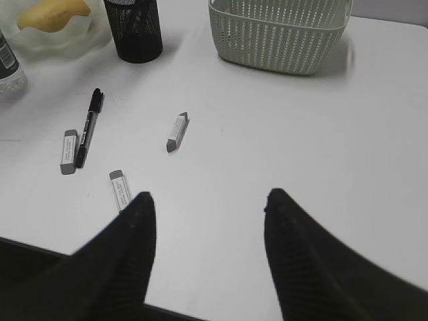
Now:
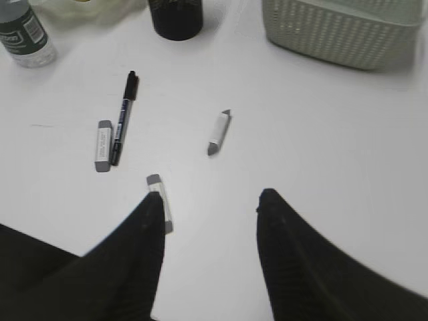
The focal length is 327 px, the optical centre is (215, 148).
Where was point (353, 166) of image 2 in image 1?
[300, 152]
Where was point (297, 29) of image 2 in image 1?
[243, 46]
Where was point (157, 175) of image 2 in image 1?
[119, 171]
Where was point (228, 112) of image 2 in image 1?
[185, 114]
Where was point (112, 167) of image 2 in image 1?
[76, 169]
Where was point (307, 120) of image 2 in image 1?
[257, 117]
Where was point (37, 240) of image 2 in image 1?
[2, 238]
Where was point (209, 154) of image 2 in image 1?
[168, 150]
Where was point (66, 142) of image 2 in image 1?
[33, 151]
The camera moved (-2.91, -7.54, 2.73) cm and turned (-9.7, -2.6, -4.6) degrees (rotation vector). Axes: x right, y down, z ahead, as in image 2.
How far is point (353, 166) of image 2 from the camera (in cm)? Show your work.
In image 1: (300, 152)
Lens distortion: small
With the camera's turn undone = (300, 152) rotated by (9.7, 2.6, 4.6) degrees = (319, 104)
Shift in y = 104 − 166 = -62 px
Pixels from centre = 104 − 148 = -44 px
Depth = (focal length × move down − pixels from centre × move ahead) ÷ shift = (327 × (-7.54) − (-44) × 2.73) ÷ (-62) = (-2465.58 − (-120.12)) ÷ (-62) = -2345.46 ÷ (-62) = 37.8 cm
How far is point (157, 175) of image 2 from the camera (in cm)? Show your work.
In image 1: (119, 171)
Lens distortion: small
With the camera's turn undone = (119, 171) rotated by (9.7, 2.6, 4.6) degrees = (135, 108)
Shift in y = 108 − 175 = -67 px
Pixels from centre = 108 − 148 = -40 px
Depth = (focal length × move down − pixels from centre × move ahead) ÷ shift = (327 × (-7.54) − (-40) × 2.73) ÷ (-67) = (-2465.58 − (-109.2)) ÷ (-67) = -2356.38 ÷ (-67) = 35.2 cm
